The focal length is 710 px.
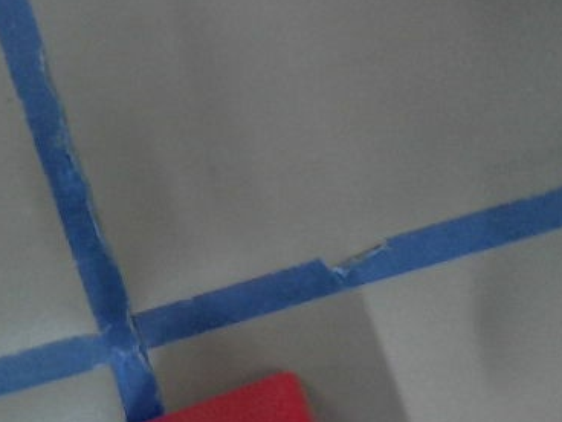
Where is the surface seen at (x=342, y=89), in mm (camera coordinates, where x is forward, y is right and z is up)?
(171, 15, 29)

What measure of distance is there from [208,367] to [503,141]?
0.301 feet

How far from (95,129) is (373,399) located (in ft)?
0.322

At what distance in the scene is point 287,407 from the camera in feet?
0.529

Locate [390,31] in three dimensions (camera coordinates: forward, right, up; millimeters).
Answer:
(170, 26, 43)

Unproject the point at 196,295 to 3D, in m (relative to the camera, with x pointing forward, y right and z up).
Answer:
(0.177, -0.021, -0.021)

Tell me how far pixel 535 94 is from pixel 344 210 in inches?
2.08

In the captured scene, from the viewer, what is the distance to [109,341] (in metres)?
0.177

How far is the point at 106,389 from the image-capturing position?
17.9 centimetres

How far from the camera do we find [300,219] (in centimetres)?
17.6

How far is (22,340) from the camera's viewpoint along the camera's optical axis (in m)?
0.175

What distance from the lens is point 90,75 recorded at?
166 millimetres

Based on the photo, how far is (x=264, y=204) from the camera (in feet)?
0.572

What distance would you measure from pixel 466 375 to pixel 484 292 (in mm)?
22

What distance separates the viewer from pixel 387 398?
185mm

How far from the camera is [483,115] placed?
17.5 cm

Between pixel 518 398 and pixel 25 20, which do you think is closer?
pixel 25 20

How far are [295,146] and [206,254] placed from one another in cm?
3.5

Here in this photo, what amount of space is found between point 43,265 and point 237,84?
6.6cm
